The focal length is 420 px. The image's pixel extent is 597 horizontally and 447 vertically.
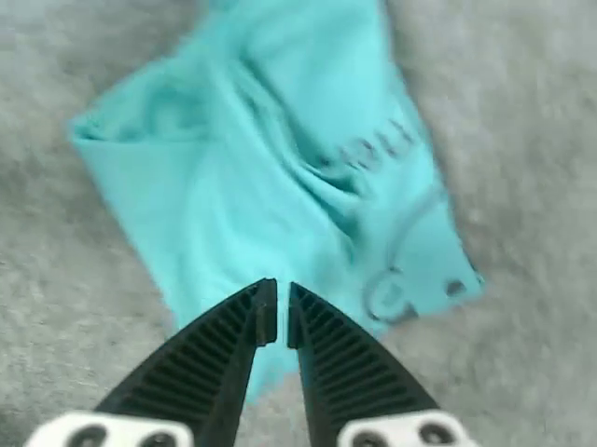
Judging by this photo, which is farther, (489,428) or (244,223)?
(489,428)

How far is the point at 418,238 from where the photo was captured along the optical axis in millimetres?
206

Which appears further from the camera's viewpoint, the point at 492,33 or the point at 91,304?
the point at 91,304

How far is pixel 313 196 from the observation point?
0.185 metres

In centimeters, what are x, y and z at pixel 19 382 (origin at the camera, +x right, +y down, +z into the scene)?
(-15.8, 8.7, 23.0)

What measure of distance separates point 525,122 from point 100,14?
0.187 meters

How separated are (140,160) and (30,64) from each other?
0.057 metres

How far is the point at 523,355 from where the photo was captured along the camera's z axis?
241 mm

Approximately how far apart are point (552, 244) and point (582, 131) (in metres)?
0.057

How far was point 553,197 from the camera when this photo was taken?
20.7cm

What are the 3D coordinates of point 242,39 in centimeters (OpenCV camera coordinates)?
(-2.7, -7.6, 17.3)

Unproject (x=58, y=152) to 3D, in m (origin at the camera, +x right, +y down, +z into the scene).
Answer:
(-0.110, -0.032, 0.187)

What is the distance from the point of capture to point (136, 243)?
203 millimetres

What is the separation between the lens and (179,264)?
198mm

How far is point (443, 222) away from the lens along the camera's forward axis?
0.205 metres

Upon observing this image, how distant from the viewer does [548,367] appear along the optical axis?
245mm

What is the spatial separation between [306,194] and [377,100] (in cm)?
5.1

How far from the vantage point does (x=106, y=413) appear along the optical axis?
76mm

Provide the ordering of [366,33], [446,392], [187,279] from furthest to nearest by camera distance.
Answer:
[446,392] → [187,279] → [366,33]

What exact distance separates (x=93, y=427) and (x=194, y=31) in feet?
0.498

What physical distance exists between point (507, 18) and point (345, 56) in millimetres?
70

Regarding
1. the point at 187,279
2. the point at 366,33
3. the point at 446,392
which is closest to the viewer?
the point at 366,33
